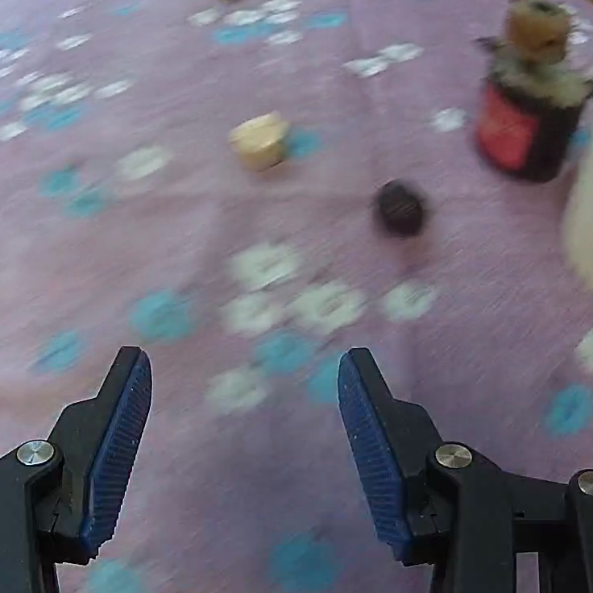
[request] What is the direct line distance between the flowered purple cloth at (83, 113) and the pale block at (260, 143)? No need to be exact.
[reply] 5 inches
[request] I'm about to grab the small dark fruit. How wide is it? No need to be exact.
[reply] 1 inch
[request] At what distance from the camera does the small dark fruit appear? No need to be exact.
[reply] 8 inches
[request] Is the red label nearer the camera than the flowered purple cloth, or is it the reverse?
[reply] The red label
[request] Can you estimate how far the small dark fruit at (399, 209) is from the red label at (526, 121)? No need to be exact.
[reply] 3 inches
